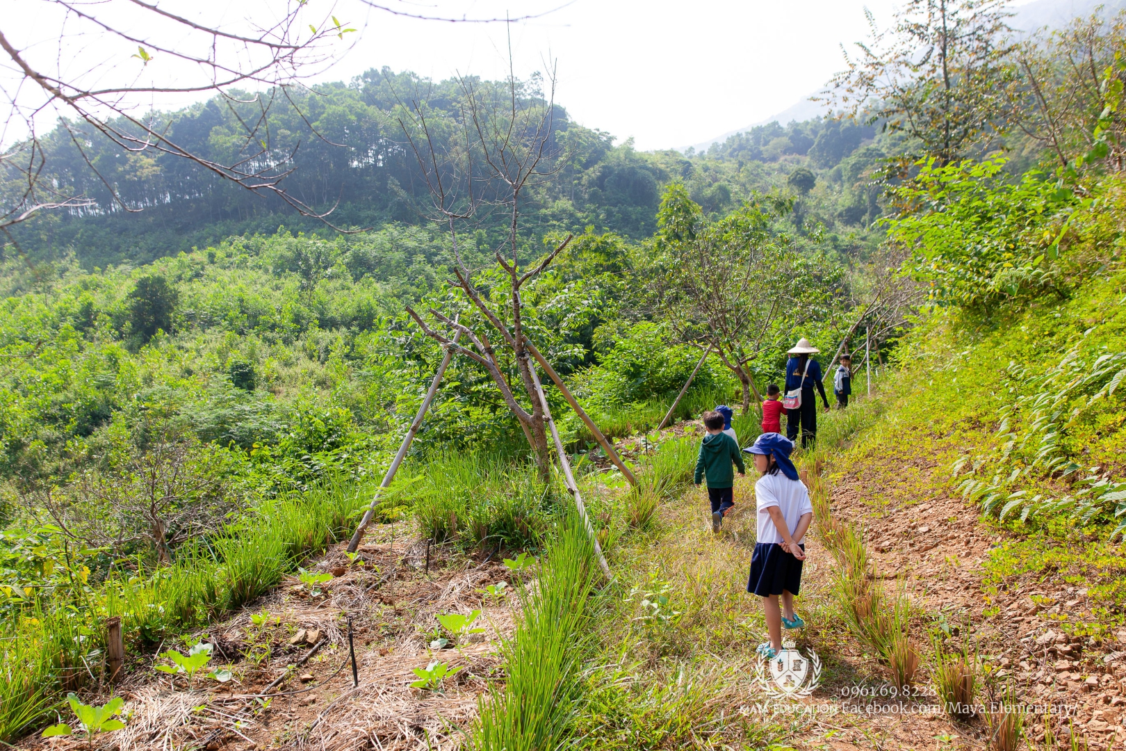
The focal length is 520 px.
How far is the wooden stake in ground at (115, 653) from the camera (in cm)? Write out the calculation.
Edges: (113, 616), (118, 682)
Real size ≈ 33.8 cm
Size in pixels = √((118 - 113)² + (682 - 616)²) = 66 px
Depth = focal length · real size / size in pixels = 520 · 33.8 / 66 = 266.3 cm
